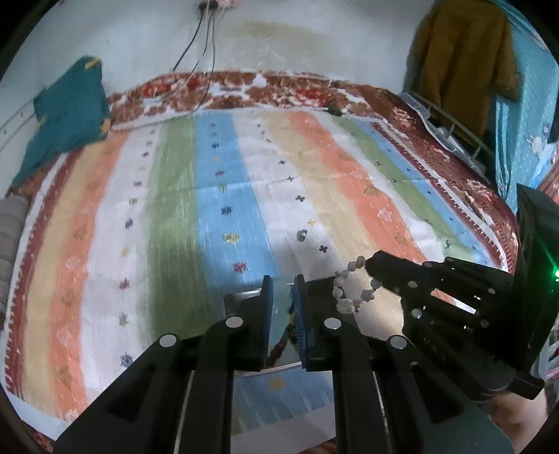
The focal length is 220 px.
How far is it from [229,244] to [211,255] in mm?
34

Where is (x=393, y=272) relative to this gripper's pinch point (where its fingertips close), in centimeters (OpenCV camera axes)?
(8.2, -0.4, 1.3)

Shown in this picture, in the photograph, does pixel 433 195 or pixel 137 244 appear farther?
pixel 433 195

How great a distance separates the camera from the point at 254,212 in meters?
0.37

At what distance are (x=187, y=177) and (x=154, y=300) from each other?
0.871 feet

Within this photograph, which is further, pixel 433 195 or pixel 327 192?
pixel 433 195

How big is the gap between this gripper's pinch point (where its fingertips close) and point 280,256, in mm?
202

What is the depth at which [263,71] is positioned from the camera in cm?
78.5

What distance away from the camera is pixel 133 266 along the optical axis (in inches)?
10.45

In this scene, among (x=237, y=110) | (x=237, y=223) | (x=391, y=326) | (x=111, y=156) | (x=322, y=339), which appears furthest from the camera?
(x=237, y=110)

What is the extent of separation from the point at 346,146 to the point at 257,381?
623 millimetres

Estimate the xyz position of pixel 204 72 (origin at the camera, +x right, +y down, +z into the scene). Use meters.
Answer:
(-0.352, -0.705, 0.716)

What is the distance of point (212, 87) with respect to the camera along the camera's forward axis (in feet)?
2.33

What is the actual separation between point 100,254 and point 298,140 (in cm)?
54.9

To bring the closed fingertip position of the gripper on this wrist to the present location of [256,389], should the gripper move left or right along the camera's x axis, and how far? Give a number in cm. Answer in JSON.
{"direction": "left", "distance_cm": 3.0}

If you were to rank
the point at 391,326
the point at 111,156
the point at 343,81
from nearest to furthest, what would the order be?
the point at 391,326
the point at 111,156
the point at 343,81

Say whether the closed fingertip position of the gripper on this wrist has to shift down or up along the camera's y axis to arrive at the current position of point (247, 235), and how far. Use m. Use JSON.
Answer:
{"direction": "up", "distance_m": 0.027}

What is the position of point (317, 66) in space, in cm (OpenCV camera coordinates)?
(17.4, -82.7, 84.2)

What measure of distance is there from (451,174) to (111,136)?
1.26 meters

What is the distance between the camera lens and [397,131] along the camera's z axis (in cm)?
83.6

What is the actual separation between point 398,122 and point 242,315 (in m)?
1.16

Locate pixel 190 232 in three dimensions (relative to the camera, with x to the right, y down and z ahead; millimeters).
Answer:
(-152, 3, 328)

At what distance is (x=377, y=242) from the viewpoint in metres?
0.38

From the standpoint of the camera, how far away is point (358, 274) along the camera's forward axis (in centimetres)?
32.3

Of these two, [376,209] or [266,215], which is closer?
[266,215]

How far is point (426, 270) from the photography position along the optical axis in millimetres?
135

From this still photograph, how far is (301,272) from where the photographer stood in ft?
1.05
